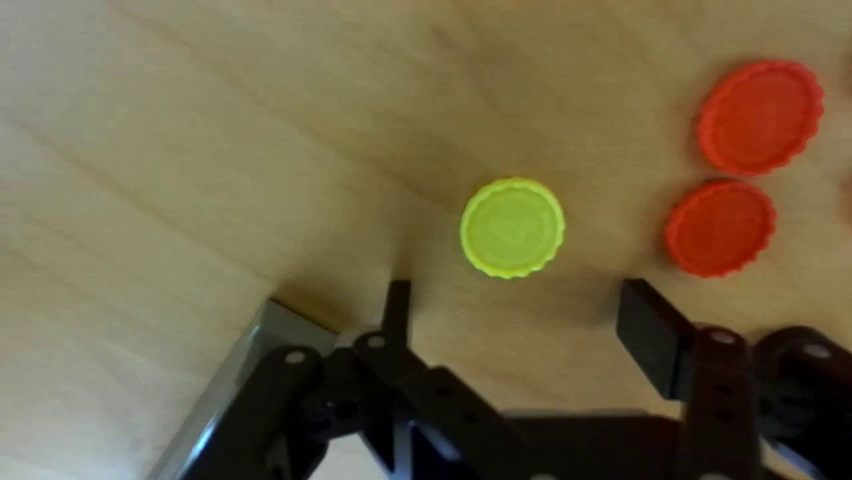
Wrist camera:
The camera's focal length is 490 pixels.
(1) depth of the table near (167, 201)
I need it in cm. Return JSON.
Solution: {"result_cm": 15.2}
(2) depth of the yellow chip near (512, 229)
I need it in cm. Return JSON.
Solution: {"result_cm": 14.9}
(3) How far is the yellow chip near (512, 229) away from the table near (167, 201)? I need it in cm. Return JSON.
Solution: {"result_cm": 10.7}
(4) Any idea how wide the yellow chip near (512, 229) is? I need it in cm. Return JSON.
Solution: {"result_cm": 3.2}
